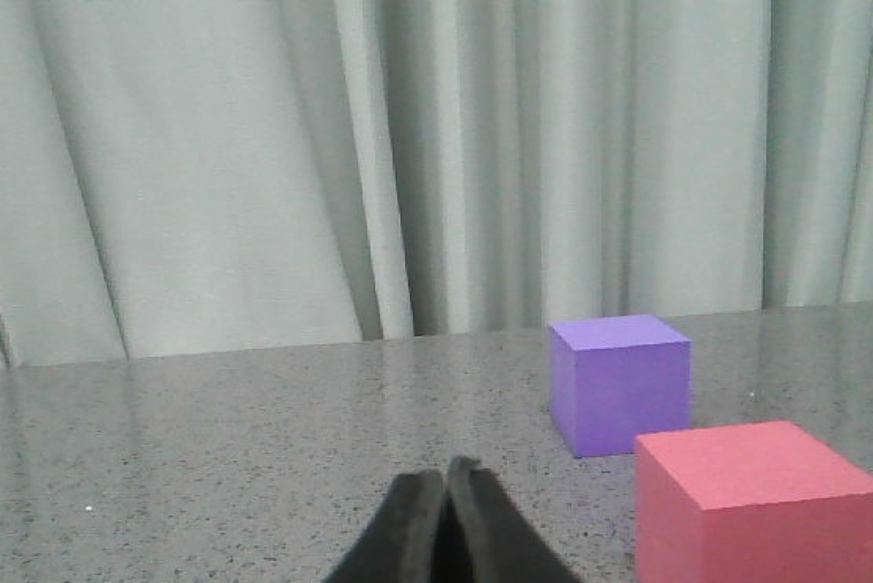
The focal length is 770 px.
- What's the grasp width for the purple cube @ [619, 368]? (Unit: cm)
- 7.5 centimeters
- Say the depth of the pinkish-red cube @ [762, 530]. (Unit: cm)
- 23.6 centimeters
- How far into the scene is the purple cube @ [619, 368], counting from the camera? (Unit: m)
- 0.396 meters
